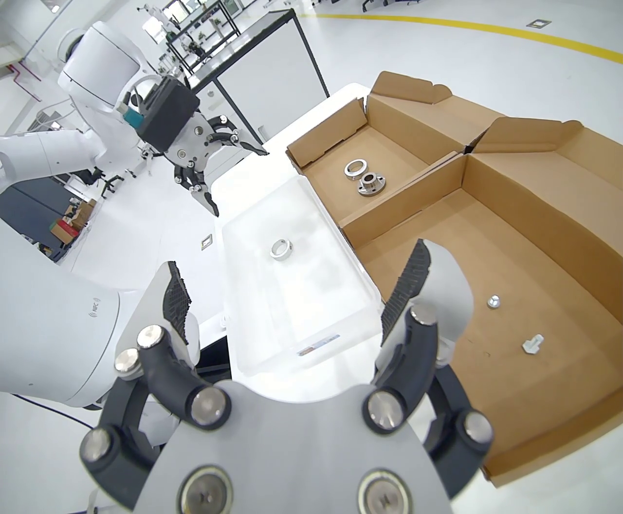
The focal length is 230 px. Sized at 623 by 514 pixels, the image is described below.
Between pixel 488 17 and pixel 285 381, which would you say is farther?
pixel 488 17

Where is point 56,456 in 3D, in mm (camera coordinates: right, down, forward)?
(-1917, 1650, 1622)

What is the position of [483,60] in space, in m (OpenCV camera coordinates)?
(1.297, -1.320, 1.495)

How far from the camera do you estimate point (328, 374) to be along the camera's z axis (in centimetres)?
32.7

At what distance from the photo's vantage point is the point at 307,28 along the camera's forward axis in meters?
3.736

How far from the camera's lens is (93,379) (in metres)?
0.368

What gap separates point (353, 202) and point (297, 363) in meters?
0.309

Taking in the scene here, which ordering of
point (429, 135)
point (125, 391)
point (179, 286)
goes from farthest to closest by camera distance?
point (429, 135) → point (179, 286) → point (125, 391)

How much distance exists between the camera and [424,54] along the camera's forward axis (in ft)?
6.068

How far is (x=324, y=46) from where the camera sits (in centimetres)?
298.8

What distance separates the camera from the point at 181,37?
2.920 meters

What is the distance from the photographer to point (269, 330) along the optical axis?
16.14 inches

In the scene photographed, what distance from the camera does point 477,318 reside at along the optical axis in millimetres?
273

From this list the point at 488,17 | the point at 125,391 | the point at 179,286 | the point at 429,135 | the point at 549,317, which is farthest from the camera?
the point at 488,17

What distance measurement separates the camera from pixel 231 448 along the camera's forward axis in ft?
0.162

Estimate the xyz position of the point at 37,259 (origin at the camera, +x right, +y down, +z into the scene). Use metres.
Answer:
(-0.428, 0.019, 0.361)

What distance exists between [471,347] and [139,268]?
2709 mm

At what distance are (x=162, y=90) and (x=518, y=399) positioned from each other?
47.0 centimetres

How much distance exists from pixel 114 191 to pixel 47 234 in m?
1.441

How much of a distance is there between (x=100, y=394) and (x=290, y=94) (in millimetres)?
1124

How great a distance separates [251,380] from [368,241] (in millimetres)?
301

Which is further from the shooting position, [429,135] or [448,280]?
[429,135]
